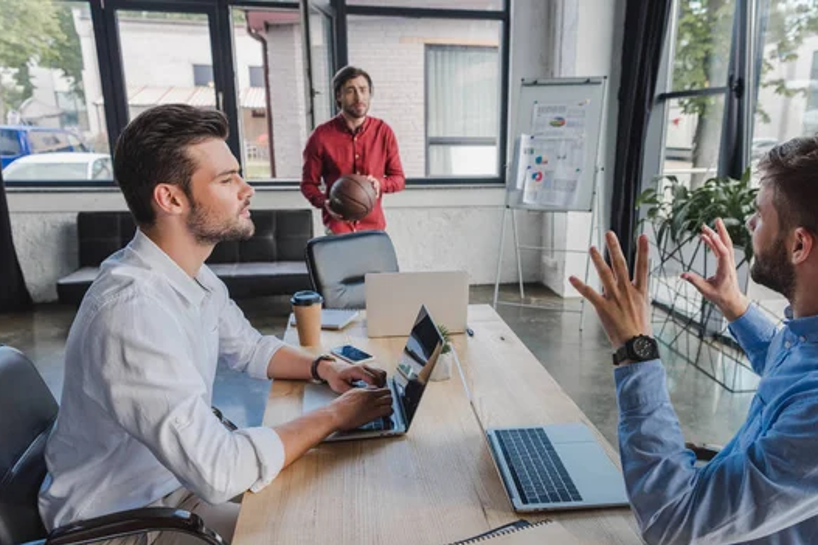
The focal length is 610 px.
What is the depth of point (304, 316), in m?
1.84
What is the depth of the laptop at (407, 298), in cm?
191.0
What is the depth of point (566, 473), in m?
1.17
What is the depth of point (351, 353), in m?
1.74
